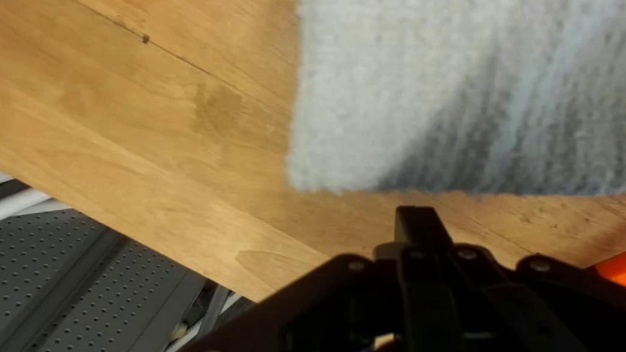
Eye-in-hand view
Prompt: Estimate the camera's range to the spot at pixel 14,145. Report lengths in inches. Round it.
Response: About 13 inches

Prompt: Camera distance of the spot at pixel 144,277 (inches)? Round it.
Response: About 41 inches

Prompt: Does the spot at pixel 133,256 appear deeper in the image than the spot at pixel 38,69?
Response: Yes

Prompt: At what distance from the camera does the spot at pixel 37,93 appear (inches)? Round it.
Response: About 12 inches

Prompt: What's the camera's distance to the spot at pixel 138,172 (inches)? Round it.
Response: About 13 inches

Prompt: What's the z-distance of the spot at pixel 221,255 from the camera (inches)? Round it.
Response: About 13 inches

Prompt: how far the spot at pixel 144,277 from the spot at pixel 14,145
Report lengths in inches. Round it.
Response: About 30 inches

